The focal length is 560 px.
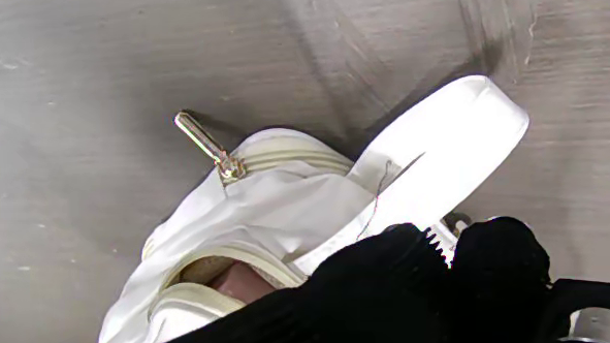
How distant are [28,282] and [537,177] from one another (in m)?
0.554

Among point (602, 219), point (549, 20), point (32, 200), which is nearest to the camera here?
point (549, 20)

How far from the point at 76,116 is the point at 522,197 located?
0.241 metres

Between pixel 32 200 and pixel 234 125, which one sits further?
pixel 32 200

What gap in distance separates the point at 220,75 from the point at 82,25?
6.1cm

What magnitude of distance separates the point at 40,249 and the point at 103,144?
0.229m

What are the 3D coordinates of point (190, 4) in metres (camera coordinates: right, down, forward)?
(-0.042, -0.063, 0.243)

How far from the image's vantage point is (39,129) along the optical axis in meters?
0.365

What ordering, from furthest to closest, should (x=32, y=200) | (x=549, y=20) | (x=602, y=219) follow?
(x=32, y=200)
(x=602, y=219)
(x=549, y=20)

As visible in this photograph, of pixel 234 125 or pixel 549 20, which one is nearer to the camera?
pixel 549 20

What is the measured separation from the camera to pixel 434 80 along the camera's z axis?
0.227 m

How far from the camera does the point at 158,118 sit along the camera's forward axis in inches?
12.41

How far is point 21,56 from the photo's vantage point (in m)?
0.313

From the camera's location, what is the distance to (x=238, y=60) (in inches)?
10.20

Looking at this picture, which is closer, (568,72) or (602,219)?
(568,72)

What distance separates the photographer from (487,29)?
0.656 ft

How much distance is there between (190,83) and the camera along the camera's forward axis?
0.283 metres

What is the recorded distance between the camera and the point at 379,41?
22.2 cm

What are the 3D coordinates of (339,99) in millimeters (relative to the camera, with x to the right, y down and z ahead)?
(16, -30, 255)

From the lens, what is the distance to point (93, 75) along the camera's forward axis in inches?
11.98

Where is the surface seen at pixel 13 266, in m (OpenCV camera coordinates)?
(-0.276, 0.095, 0.598)

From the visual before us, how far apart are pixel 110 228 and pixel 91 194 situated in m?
0.048

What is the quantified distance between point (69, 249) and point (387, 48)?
389 millimetres
